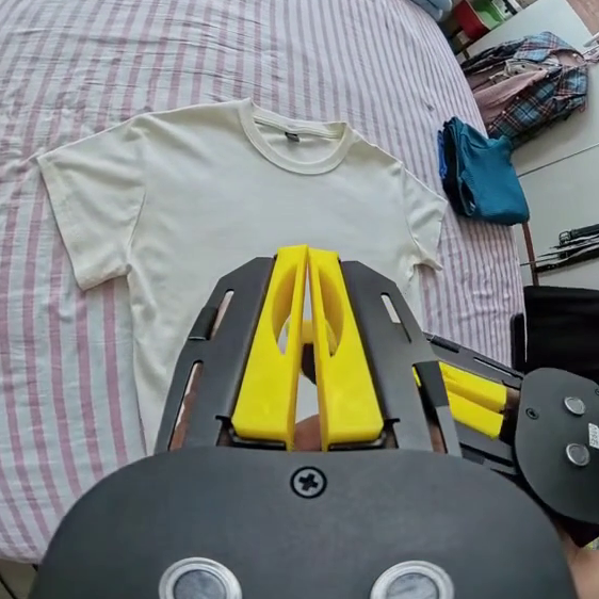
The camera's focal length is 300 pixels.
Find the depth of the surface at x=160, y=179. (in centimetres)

38 cm.

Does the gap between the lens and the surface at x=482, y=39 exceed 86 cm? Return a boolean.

True

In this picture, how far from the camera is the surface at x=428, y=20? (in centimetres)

88 cm.

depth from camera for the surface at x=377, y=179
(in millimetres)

594 mm.

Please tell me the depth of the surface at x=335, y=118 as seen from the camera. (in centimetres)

56 cm.

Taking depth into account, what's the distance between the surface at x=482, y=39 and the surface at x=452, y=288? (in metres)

1.95 m.

